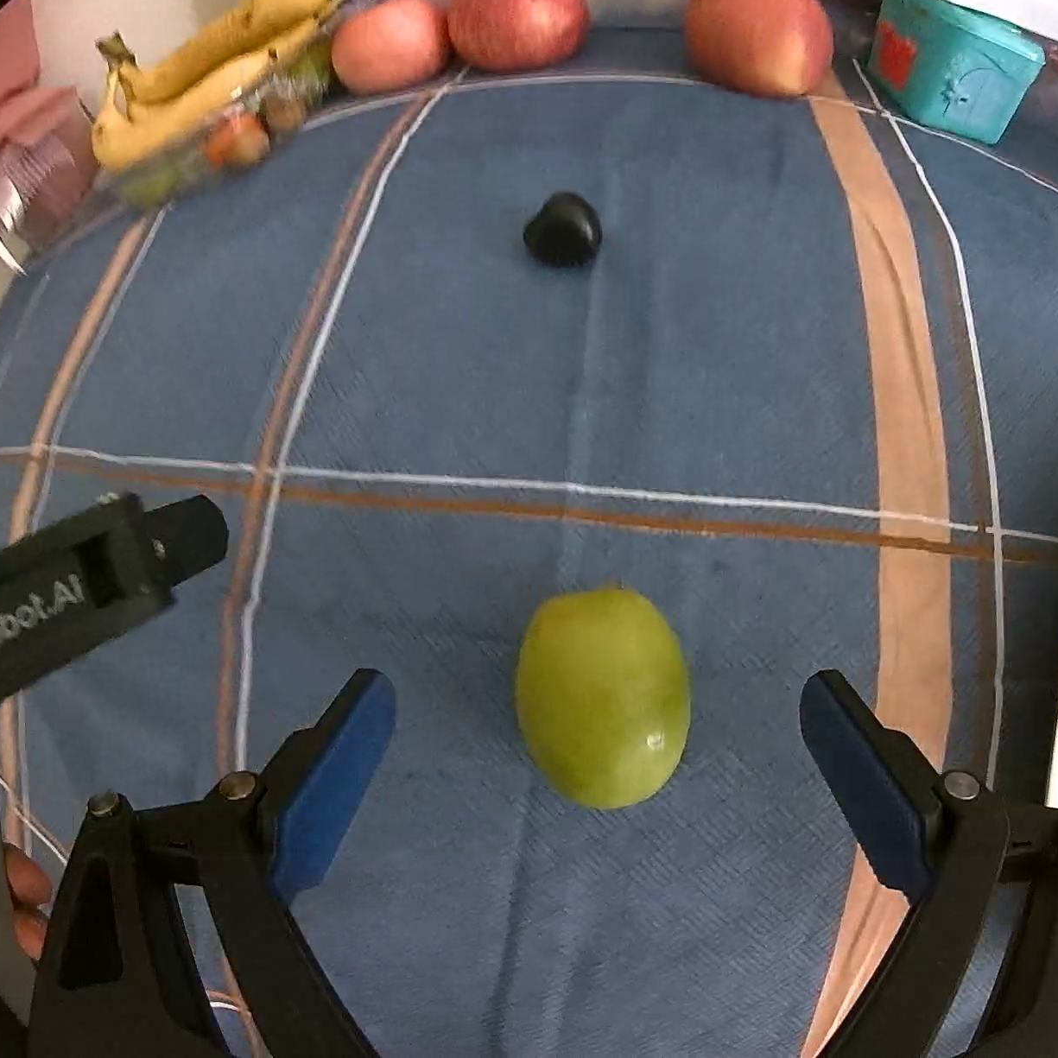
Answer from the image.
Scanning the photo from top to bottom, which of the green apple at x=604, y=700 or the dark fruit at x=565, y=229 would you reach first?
the dark fruit
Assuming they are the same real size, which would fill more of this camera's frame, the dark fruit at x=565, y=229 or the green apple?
the green apple
